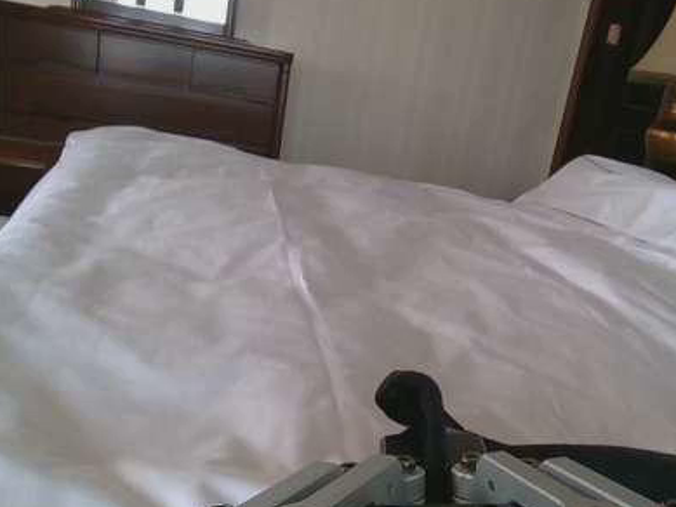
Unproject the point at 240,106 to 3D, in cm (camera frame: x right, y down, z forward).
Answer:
(-40.1, -61.2, 295.2)

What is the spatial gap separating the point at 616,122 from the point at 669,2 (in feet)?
2.057

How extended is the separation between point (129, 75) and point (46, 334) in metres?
2.557

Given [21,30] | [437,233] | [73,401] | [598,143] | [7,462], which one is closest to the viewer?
[7,462]

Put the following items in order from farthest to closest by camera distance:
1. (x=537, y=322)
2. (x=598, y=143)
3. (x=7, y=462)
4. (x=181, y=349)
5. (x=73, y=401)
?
1. (x=598, y=143)
2. (x=537, y=322)
3. (x=181, y=349)
4. (x=73, y=401)
5. (x=7, y=462)

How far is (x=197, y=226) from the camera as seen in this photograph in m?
0.813

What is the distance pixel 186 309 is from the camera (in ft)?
1.792

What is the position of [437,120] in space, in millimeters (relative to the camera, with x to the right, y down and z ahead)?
(525, -695, 3617)

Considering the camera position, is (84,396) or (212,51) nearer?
(84,396)

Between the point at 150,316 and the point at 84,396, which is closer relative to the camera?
the point at 84,396

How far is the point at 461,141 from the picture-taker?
3676mm

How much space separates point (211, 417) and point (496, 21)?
138.01 inches

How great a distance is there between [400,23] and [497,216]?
7.948 ft

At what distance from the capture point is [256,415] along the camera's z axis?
40.7 centimetres

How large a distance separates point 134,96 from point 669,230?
7.323 ft

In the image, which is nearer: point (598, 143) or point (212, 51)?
point (212, 51)

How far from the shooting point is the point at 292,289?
633 millimetres

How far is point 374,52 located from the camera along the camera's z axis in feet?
11.372

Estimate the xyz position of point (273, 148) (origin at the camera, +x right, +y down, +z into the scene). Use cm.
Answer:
(-27.1, -45.1, 302.8)

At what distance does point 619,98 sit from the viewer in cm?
356.4

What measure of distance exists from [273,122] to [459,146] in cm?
114.9

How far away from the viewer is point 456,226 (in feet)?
3.546

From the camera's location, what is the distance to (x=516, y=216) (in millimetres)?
1337
